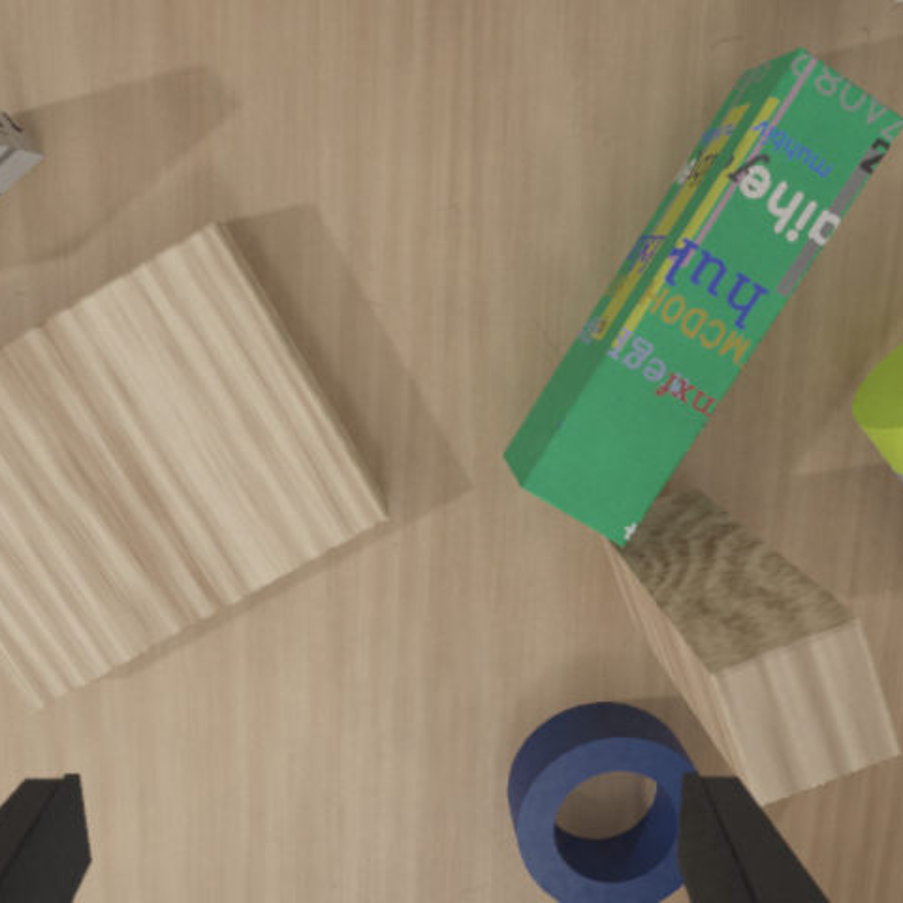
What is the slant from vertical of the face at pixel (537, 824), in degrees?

about 90 degrees

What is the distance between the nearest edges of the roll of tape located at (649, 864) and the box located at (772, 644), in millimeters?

about 24 millimetres

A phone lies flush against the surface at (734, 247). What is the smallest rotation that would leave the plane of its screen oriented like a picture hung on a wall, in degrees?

about 90 degrees

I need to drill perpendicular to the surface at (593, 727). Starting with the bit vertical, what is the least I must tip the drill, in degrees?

about 90 degrees

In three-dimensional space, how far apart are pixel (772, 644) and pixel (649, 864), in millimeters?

about 114 millimetres

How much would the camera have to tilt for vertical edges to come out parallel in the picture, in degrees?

about 77 degrees

